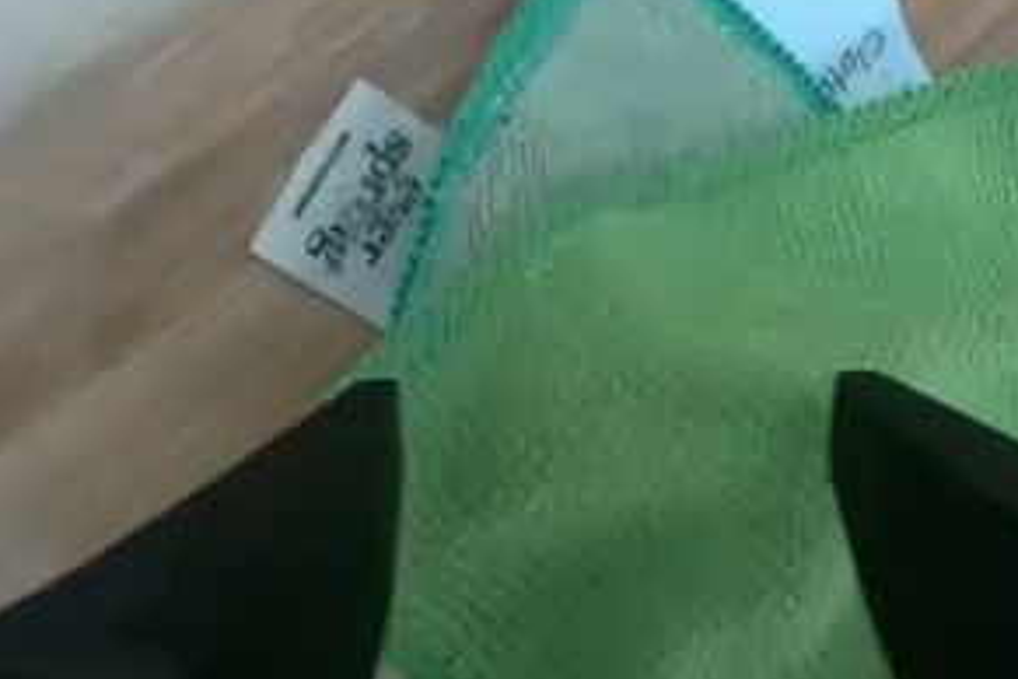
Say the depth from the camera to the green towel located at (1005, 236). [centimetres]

15.2cm

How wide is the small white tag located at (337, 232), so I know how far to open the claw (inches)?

0.6in

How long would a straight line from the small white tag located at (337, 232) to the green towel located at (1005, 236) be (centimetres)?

8.9cm

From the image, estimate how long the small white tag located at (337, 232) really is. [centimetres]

2.3cm

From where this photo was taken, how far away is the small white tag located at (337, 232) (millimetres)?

134mm

